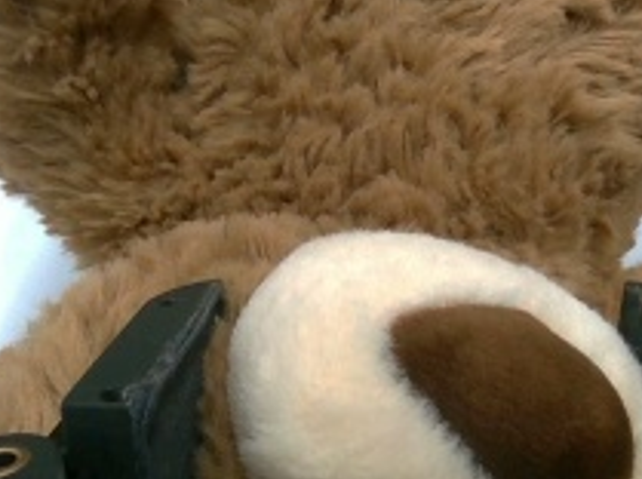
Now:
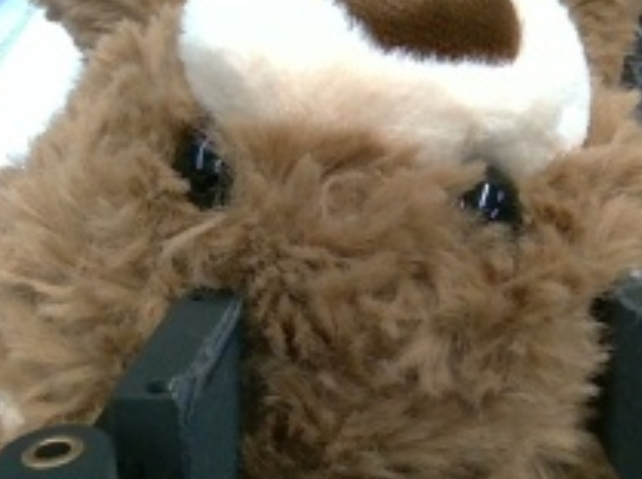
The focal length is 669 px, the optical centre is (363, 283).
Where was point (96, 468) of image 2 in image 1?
on the gripper
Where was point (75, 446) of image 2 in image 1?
on the gripper
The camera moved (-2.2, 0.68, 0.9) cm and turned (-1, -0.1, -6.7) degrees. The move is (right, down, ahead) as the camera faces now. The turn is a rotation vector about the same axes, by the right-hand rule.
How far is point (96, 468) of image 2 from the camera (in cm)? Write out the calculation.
Same point in image 1: it moves with the camera, so can't triangulate
Estimated depth ≈ 6.3 cm
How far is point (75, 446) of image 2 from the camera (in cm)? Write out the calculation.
Same point in image 1: it moves with the camera, so can't triangulate
Estimated depth ≈ 6.6 cm
